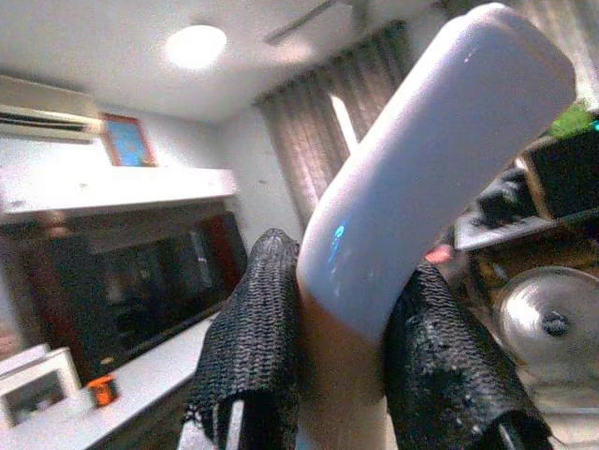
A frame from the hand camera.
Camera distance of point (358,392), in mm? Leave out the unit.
73
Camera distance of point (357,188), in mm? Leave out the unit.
69
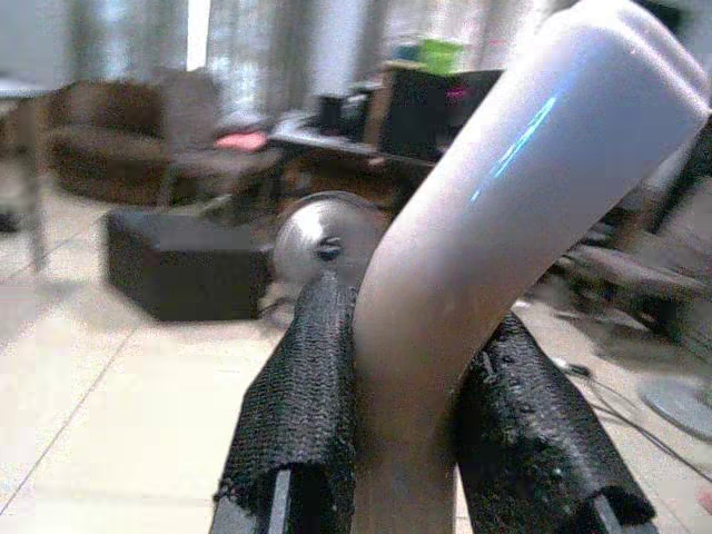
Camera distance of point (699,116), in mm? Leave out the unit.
63
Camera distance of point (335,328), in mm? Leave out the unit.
70
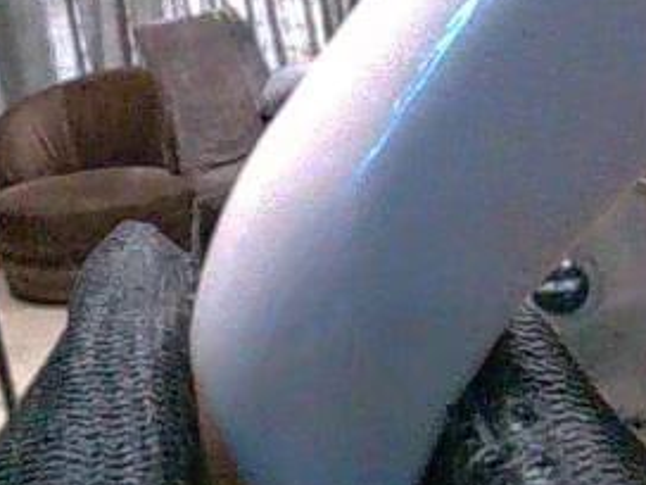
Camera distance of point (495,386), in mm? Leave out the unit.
70
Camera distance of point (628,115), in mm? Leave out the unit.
67
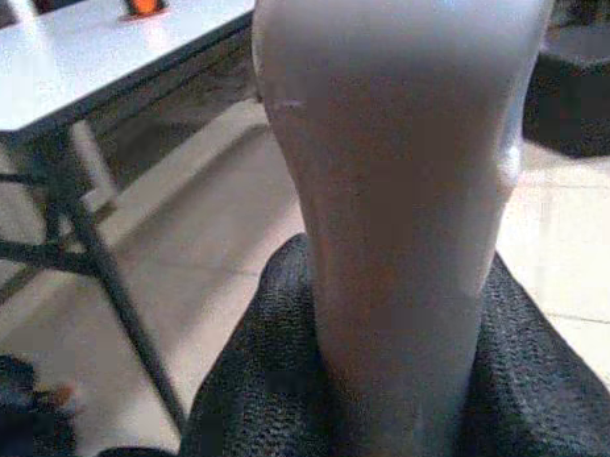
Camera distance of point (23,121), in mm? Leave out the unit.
555
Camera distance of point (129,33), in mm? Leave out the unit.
859
